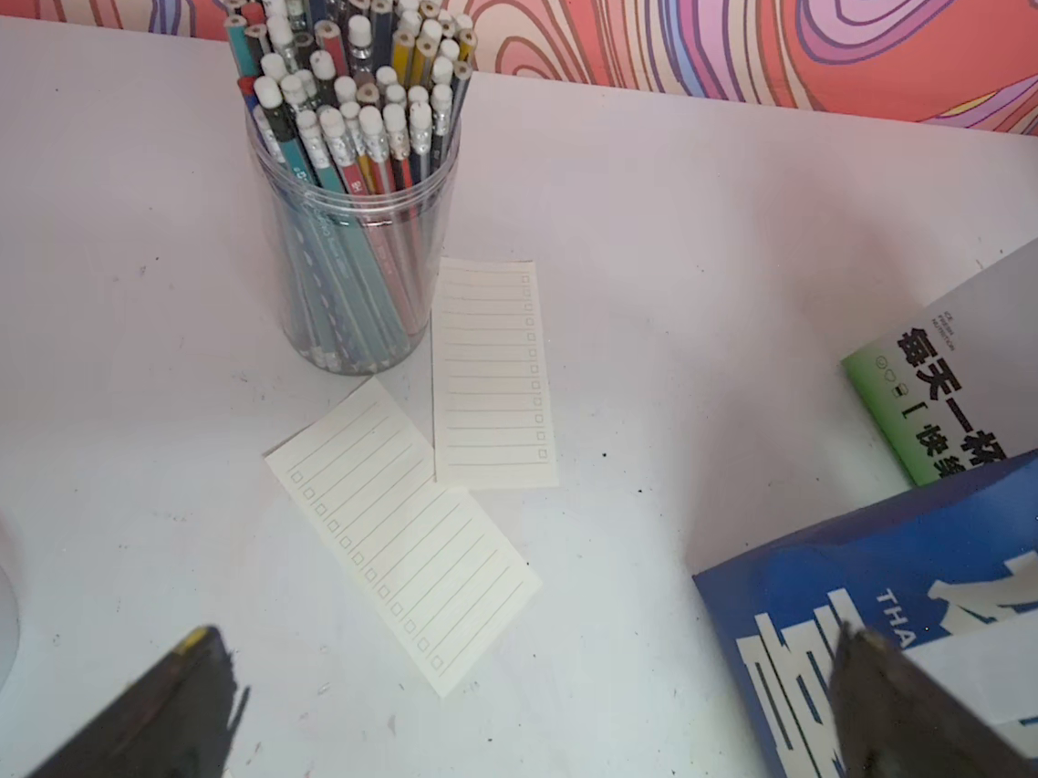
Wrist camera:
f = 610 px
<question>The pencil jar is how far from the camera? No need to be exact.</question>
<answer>10 inches.</answer>
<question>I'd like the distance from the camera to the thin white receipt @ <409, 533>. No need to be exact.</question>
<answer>13 inches.</answer>
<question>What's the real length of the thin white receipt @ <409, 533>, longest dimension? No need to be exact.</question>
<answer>5 inches.</answer>
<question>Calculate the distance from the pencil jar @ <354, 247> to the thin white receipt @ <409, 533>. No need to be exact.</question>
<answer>6 inches.</answer>
